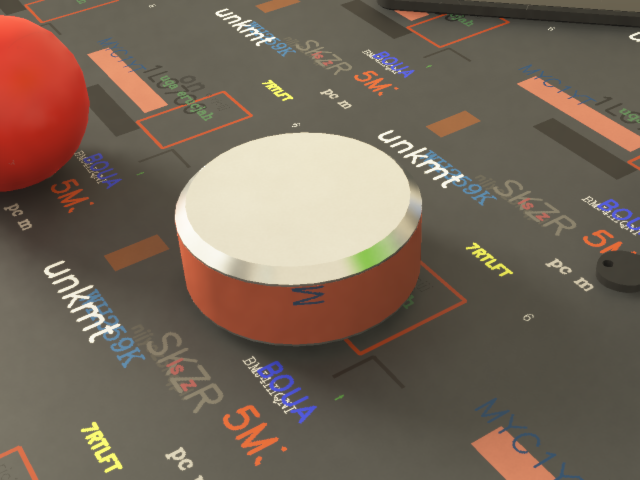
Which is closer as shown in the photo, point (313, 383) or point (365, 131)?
point (313, 383)

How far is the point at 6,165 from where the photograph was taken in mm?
372

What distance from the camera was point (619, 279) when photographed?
1.111 ft

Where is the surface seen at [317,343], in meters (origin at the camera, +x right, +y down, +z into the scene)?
(-0.001, 0.034, 0.319)

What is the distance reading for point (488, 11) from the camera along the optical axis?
19.79 inches

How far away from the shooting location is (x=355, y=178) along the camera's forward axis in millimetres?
339

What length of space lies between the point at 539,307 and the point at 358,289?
0.068m

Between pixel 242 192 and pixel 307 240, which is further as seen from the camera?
pixel 242 192

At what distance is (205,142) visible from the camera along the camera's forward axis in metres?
0.425

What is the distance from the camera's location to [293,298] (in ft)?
1.005

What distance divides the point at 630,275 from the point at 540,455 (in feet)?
0.283

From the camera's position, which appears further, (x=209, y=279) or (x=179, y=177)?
(x=179, y=177)

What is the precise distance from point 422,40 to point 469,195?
13.2 cm

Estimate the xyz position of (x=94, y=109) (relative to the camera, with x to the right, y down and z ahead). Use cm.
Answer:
(-10.5, -6.1, 45.2)

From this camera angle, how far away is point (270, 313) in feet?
1.022

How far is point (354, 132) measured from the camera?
426mm

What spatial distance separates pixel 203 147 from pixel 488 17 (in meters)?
0.178
